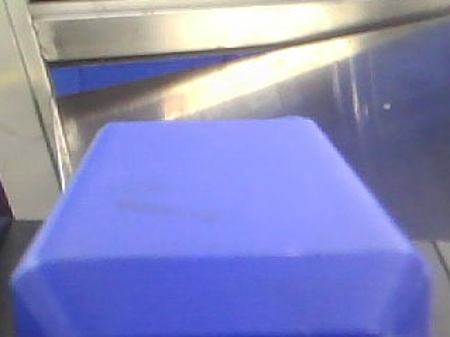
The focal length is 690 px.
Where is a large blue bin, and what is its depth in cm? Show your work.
Position in the image: (220, 295)
Opposite edges: (16, 308), (428, 308)
Size in pixels = 428 - 16 = 412 px
True size ≈ 4.0 cm
Depth = focal length · true size / size in pixels = 690 · 4.0 / 412 = 6.7 cm
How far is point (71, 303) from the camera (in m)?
0.067
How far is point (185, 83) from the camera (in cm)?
57.7
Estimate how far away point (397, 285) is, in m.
0.068
